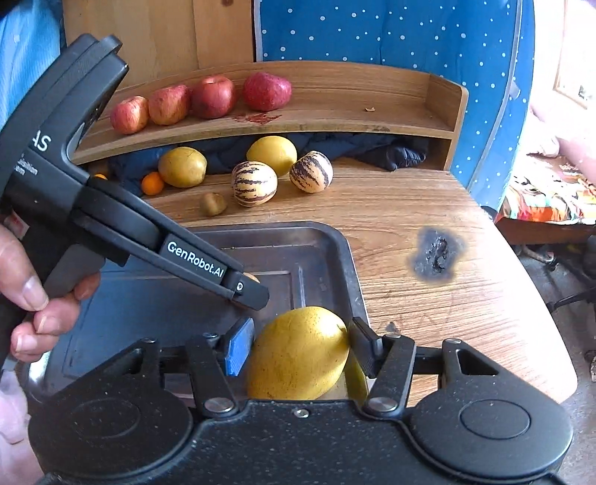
Operator: Tell me how far into the scene pixel <272, 207> sits, measured from the camera. I need it in centimetres.
Robot: Around 30.9cm.
Operator: Tell me how far into the scene the wooden desk at <428, 208> sits, measured from the camera. I need it in centimetres.
Robot: Around 30.8cm.
Operator: Tell me how far into the scene pixel <504, 291> sits, measured from the camera. I need it in centimetres.
Robot: Around 22.0cm.
Operator: Tell me how far into the scene the blue white-dotted cloth at <390, 33> sits, measured from the camera. I need it in centimetres.
Robot: Around 31.6cm.
Operator: Tell me how far into the scene the tilted yellow pear at <298, 354> sits, measured from the camera. I need it in centimetres.
Robot: Around 12.0cm.
Operator: Tell me how far into the scene pixel <359, 121> sits, measured from the camera. I need it in centimetres.
Robot: Around 33.4cm.
Operator: Which is nearer to us in this shot, pixel <501, 256> or pixel <150, 149>?
Robot: Pixel <501, 256>.
Operator: Please compare pixel <488, 135> and pixel <169, 344> and say which is nearer to the camera.
Robot: Pixel <169, 344>.
